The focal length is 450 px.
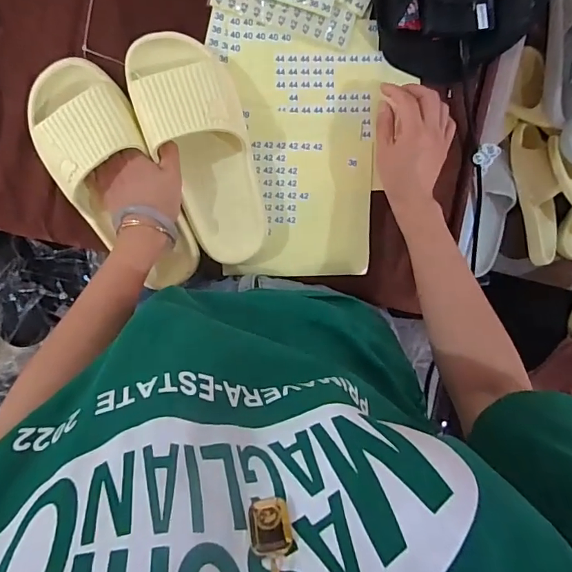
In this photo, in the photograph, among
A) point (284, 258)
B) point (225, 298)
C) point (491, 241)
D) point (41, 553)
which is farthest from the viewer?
point (491, 241)

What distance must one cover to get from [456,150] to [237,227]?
0.275 m

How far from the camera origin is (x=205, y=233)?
0.489 m

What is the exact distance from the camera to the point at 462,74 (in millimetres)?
487

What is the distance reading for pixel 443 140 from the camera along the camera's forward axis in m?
0.465

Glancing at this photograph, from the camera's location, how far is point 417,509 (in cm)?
21.6

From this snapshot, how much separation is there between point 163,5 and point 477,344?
0.466 m

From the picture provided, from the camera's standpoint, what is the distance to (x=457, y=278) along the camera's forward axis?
17.91 inches

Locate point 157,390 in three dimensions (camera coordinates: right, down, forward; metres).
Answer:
(-0.073, 0.056, 0.267)

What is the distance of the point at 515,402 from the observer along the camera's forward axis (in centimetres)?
37.3

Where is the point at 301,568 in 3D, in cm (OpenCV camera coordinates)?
(0.6, 11.1, 20.3)

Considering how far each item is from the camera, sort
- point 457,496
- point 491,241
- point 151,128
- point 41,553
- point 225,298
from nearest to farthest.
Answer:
point 41,553, point 457,496, point 225,298, point 151,128, point 491,241

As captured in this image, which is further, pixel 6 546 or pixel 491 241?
pixel 491 241

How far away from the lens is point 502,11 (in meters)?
0.460

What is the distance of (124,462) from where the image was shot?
0.228 m

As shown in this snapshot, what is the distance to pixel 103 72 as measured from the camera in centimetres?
43.3

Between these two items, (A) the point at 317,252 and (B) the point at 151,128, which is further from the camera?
(A) the point at 317,252

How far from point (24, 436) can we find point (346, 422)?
180 mm

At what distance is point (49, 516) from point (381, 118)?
0.432 m

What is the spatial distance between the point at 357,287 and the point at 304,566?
1.267 ft

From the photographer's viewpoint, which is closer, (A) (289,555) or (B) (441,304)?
(A) (289,555)

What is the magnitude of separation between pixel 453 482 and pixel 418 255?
0.276 m

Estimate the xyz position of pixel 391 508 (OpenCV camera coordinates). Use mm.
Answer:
(46, 94, 216)
